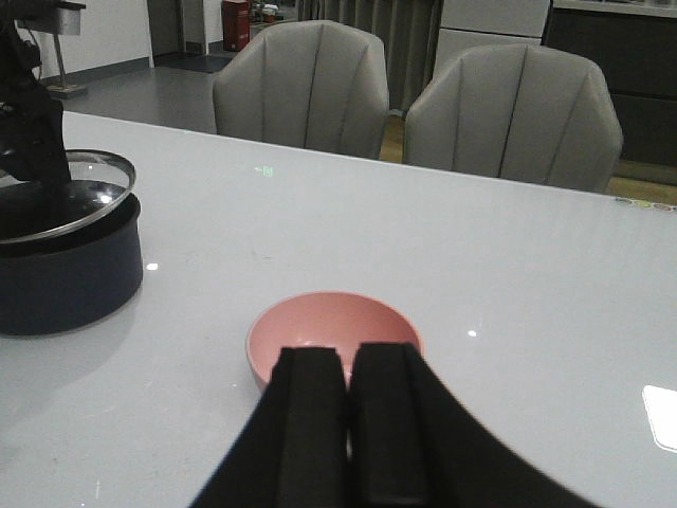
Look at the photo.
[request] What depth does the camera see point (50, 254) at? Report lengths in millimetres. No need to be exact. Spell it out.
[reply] Four hundred thirty-two millimetres
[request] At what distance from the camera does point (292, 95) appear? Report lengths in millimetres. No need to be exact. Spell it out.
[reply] One thousand four hundred twenty-nine millimetres
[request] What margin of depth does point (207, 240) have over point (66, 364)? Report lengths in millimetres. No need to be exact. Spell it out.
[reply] Two hundred three millimetres
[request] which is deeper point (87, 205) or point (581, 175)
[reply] Point (581, 175)
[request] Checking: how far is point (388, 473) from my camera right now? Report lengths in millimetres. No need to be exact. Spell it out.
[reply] Seventy-four millimetres
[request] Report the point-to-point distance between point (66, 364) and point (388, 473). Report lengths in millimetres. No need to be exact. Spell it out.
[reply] Four hundred forty-three millimetres
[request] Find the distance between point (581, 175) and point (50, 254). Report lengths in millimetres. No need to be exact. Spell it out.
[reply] One thousand eighty-seven millimetres
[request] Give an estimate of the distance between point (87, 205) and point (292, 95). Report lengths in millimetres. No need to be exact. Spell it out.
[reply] One thousand twenty-three millimetres
